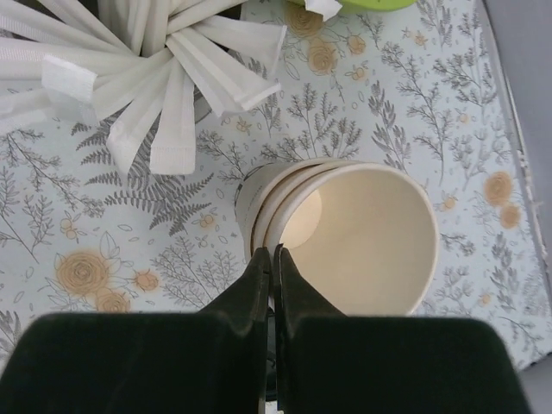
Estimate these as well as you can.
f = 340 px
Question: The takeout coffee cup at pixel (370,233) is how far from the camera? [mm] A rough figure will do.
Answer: 195 mm

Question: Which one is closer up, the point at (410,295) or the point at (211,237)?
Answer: The point at (410,295)

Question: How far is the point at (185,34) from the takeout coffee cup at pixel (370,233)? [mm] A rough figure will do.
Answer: 157 mm

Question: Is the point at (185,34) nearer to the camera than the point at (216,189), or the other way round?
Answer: The point at (185,34)

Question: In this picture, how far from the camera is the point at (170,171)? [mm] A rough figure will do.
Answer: 110 mm

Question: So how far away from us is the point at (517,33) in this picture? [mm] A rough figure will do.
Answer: 349 mm

